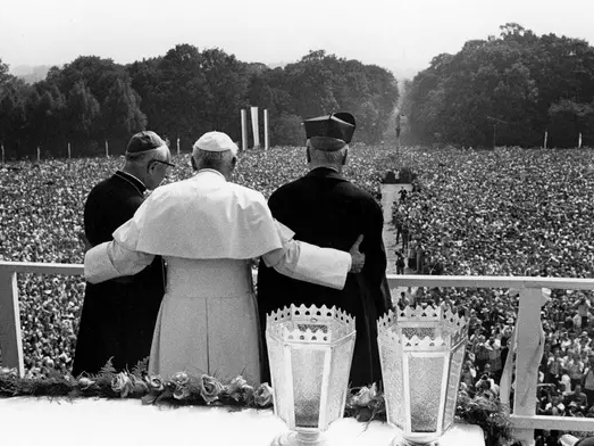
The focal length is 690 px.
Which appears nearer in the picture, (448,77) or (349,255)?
(349,255)

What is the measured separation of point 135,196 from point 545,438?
342 cm

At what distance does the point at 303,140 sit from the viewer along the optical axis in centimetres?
480

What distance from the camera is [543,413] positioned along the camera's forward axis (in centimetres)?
548

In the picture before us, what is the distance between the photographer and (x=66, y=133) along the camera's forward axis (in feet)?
17.4

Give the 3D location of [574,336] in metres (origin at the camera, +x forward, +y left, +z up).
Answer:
(5.91, -2.41, -0.98)

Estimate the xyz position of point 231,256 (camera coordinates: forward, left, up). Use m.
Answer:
(2.46, 0.23, -0.12)

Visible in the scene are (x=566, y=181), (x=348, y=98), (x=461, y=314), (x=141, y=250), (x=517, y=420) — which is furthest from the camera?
(x=566, y=181)

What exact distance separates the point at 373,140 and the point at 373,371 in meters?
2.46

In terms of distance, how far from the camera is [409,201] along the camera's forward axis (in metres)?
5.66

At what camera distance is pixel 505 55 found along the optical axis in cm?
543

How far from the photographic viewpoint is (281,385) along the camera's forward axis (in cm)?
128

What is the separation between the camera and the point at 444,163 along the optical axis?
18.4 ft

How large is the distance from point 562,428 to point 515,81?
3.27 m

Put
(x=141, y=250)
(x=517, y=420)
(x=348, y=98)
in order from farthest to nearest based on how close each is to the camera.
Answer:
1. (x=348, y=98)
2. (x=517, y=420)
3. (x=141, y=250)

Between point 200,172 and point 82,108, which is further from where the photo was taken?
point 82,108

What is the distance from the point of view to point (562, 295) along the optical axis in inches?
235

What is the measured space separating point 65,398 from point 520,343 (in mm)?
2070

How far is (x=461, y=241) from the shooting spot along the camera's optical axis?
6453mm

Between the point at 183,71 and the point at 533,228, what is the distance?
12.1 ft

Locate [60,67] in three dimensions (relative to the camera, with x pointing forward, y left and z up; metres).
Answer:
(5.32, 1.81, 1.19)

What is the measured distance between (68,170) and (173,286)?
10.5 feet

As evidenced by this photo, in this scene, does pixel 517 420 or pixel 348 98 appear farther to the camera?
pixel 348 98
